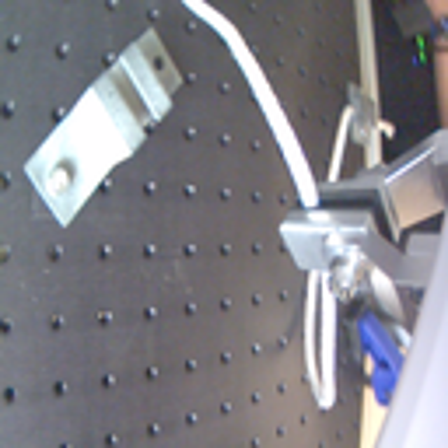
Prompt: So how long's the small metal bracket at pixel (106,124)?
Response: That's around 9.0 centimeters.

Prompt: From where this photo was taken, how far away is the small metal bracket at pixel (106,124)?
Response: The camera is 15.6 centimeters from the small metal bracket at pixel (106,124).

